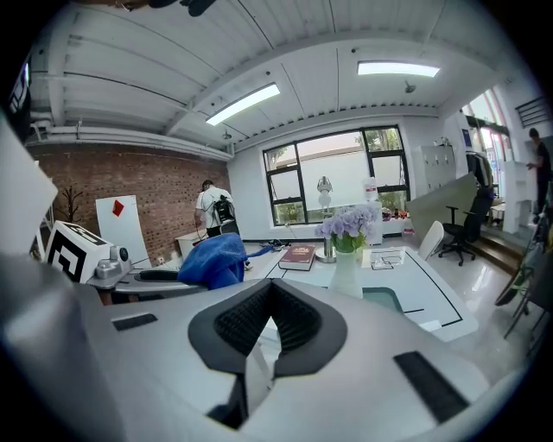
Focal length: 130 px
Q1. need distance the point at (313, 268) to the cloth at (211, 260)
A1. 0.59 metres.

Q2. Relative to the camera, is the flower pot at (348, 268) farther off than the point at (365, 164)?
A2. No.

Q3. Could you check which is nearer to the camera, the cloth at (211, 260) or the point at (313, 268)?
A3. The cloth at (211, 260).

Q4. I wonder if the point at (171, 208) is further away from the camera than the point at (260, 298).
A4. Yes.

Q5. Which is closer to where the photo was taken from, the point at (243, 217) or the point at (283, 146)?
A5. The point at (283, 146).

